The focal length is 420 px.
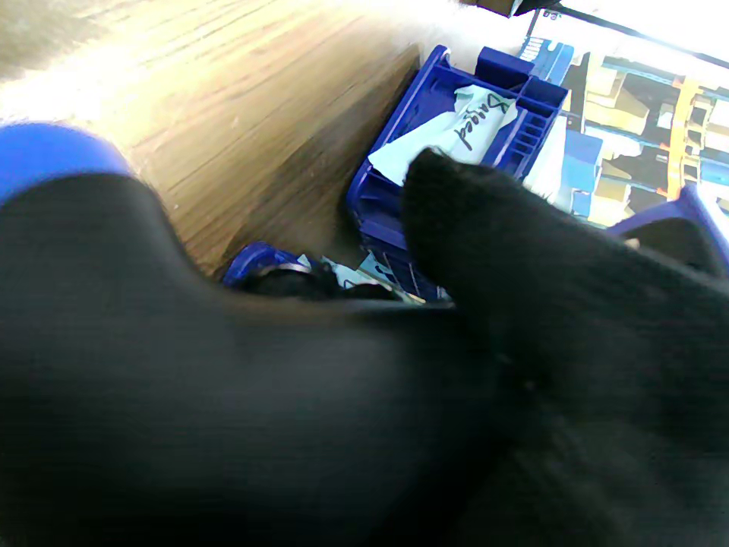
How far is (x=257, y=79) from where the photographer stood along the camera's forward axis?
0.739ft

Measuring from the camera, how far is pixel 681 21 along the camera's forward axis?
0.974m

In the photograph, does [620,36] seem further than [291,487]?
Yes

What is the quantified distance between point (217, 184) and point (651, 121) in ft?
3.132

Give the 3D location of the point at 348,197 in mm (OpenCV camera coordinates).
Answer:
(-16, -72, 393)

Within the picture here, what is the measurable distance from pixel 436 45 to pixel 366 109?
0.143m

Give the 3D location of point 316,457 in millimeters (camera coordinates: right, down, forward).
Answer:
(-8, 28, 64)

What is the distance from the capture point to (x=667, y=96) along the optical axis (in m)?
0.909

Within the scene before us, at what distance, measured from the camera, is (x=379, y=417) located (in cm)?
6.8

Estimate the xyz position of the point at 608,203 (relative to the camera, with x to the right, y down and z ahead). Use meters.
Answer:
(0.422, -0.123, 0.760)

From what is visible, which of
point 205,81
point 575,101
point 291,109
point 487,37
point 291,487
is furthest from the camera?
point 575,101

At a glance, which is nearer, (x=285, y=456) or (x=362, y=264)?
(x=285, y=456)

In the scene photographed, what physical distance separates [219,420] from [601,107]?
41.76 inches

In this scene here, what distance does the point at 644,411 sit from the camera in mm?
66

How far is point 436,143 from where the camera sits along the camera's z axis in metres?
0.398

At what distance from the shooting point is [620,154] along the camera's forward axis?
2.734 feet

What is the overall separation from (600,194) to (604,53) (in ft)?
1.454

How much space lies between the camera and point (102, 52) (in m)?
0.143

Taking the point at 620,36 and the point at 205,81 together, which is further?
the point at 620,36

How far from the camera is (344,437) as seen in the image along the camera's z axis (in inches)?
2.57

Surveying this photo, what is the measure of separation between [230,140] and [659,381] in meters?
0.222

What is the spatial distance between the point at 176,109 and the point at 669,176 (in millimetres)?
884

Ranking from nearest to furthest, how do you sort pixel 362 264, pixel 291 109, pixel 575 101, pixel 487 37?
pixel 291 109 < pixel 362 264 < pixel 487 37 < pixel 575 101
